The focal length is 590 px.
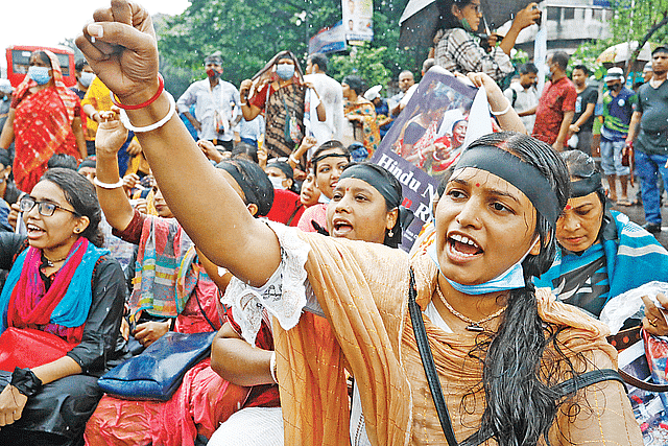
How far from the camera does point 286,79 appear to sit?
6.36m

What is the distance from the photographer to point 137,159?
7.37m

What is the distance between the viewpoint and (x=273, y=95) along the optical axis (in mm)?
6383

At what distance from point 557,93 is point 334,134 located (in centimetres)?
314

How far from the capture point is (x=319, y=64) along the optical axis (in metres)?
7.27

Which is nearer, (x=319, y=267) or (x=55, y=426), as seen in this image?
(x=319, y=267)

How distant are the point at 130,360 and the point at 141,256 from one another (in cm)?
72

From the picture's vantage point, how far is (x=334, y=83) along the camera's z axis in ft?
21.8

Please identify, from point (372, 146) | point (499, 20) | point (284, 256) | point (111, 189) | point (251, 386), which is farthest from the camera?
point (372, 146)

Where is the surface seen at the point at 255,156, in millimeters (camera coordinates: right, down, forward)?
(-914, -775, 6867)

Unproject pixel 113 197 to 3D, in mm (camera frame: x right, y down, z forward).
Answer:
(-1166, -132, 3129)

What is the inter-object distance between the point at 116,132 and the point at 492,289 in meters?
2.01

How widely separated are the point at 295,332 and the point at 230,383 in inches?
43.1

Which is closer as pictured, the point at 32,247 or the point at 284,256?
the point at 284,256

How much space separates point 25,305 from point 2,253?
63cm

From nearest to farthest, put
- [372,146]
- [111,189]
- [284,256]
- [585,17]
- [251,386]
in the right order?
[284,256]
[251,386]
[111,189]
[372,146]
[585,17]

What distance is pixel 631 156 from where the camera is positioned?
8688 mm

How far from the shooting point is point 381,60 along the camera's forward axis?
20766mm

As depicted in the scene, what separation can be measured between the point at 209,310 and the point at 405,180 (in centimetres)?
133

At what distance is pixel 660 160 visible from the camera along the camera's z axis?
7383 millimetres

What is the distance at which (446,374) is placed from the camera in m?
1.64

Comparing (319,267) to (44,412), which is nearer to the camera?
(319,267)

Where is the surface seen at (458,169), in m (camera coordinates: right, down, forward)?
(0.36, -0.15, 1.72)
